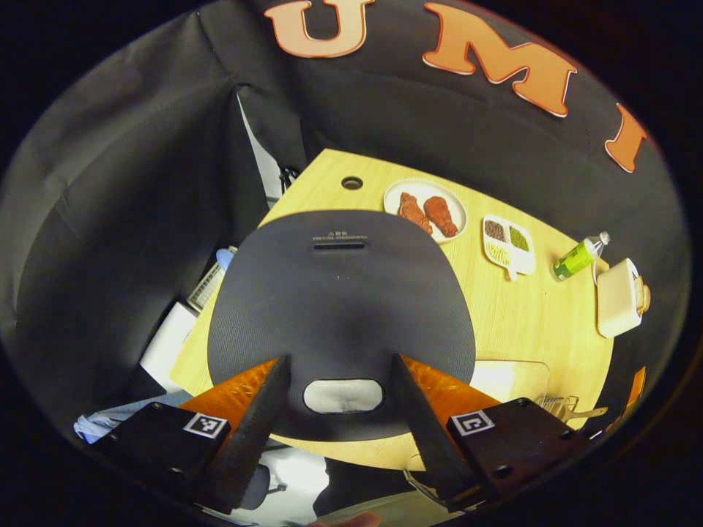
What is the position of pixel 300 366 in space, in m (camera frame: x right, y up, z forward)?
(-0.035, -0.083, 0.148)

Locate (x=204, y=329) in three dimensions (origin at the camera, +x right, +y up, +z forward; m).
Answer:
(-0.270, -0.140, 0.356)

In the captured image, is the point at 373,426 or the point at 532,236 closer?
the point at 373,426

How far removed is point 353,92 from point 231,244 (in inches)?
41.48

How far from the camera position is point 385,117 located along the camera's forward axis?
54.0 centimetres

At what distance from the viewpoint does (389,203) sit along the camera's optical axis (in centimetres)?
55.6

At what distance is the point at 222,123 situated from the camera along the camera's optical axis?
0.625 metres

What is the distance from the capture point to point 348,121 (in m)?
0.605

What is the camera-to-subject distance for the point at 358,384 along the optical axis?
14.3 centimetres

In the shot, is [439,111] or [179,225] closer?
[439,111]

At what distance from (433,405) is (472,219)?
582mm

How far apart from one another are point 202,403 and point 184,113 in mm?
835

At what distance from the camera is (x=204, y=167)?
679mm

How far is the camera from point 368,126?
0.597m

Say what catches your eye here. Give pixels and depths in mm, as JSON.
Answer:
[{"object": "rice cooker", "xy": [340, 293], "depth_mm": 184}]

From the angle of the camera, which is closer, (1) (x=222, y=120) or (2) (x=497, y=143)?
(2) (x=497, y=143)

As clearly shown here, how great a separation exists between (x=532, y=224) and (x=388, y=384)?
732 millimetres

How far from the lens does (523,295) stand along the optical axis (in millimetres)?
431
